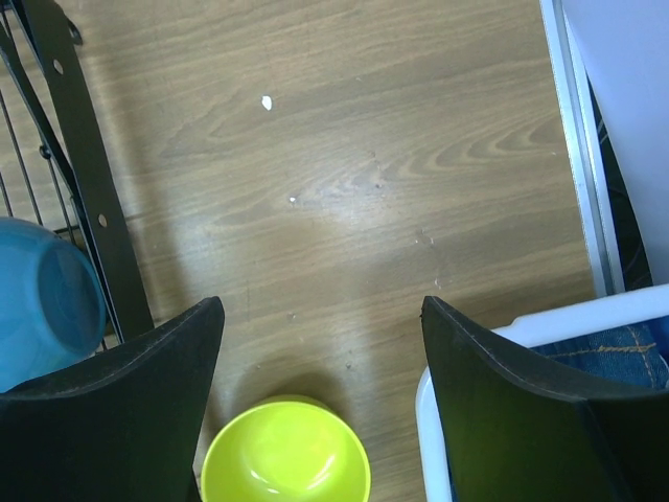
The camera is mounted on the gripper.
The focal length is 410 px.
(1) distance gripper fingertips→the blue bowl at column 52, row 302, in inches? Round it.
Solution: approximately 7 in
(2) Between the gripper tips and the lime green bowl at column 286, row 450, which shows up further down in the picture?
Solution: the lime green bowl at column 286, row 450
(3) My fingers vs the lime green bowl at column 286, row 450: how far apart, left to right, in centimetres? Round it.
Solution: 3 cm to the left
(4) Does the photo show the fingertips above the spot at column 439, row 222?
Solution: no
